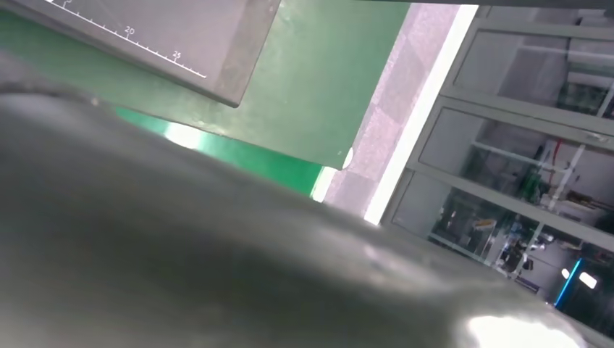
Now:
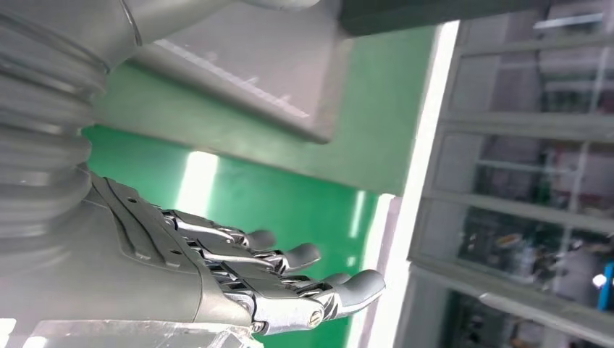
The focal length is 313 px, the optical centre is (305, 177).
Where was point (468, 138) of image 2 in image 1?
[470, 118]
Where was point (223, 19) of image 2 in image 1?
out of view
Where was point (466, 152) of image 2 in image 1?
[465, 132]
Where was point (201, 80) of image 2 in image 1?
[56, 27]
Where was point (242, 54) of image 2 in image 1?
[114, 3]
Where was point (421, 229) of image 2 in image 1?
[403, 200]
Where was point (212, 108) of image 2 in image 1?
[92, 56]
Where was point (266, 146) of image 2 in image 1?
[165, 102]
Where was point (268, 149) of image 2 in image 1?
[168, 105]
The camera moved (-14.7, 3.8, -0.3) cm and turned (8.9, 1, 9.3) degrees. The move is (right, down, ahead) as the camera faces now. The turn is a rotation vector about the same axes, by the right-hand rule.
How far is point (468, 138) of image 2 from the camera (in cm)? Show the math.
Match in image 1: (470, 118)
Lens distortion: small
With the camera's turn undone = (470, 118) rotated by (-8.9, -1, -9.3) degrees = (452, 143)
Parallax in x = 452 - 468 = -16 px
Pixels from centre = 452 - 305 = 147 px
Depth = (focal length × move right - pixels from centre × move ahead) / parallax = (313 × (-14.7) - 147 × (-0.3)) / (-16) = (-4601.1 - (-44.1)) / (-16) = -4557 / (-16) = 284.8 cm
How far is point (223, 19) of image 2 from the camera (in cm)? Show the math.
Match in image 1: out of view, so can't triangulate
Depth ≈ 29.6 cm
